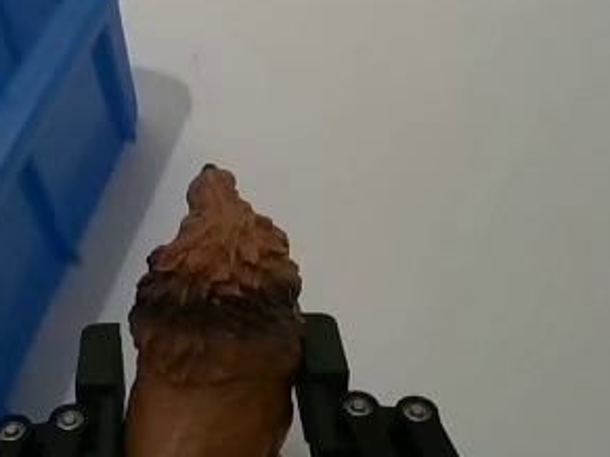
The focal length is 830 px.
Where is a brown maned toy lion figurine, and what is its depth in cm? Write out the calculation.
Pixel: (214, 317)
Opposite edges: (140, 350), (293, 372)
Apparent size = √((293 − 140)² + (372 − 350)²) = 155 px
Real size ≈ 3.0 cm
Distance = focal length × real size ÷ apparent size = 830 × 3.0 ÷ 155 = 16.1 cm
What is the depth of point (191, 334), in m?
0.156
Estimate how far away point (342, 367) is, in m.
0.156
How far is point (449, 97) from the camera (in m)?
0.267
